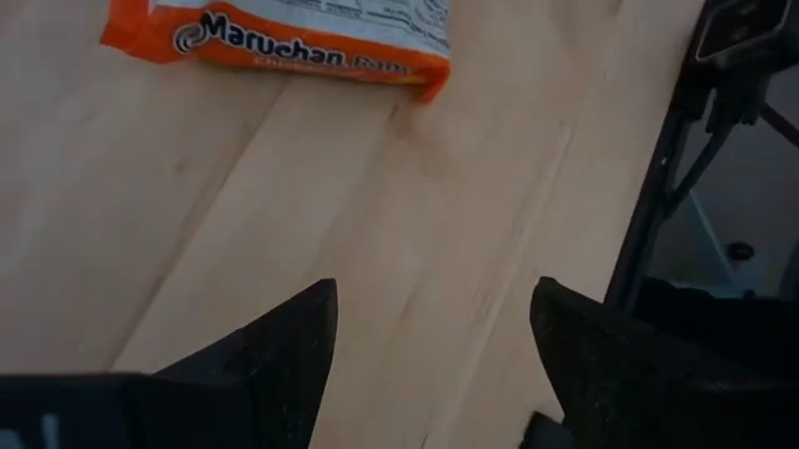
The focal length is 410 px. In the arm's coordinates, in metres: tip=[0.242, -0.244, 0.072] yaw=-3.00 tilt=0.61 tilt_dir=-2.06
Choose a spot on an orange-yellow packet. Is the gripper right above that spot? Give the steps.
Orange-yellow packet: at (358, 39)
Spot straight below the gripper: (360, 293)
Error right in the image ≈ -0.011 m
Error up in the image ≈ 0.098 m
Image right, in the arm's axes = (cos(yaw), sin(yaw)) = (cos(-3.00), sin(-3.00)) = (-0.990, -0.141)
Image up, in the arm's axes = (-sin(yaw), cos(yaw)) = (0.141, -0.990)
Move = error right · image right + error up · image up = -0.011 · (-0.990, -0.141) + 0.098 · (0.141, -0.990) = (0.025, -0.095) m
New position = tip + move = (0.242, -0.244) + (0.025, -0.095) = (0.267, -0.339) m
Length of the move = √(0.025² + (-0.095)²) = 0.098 m
Lined up (within 0.02 m)? 0.098 ≥ 0.02, so no
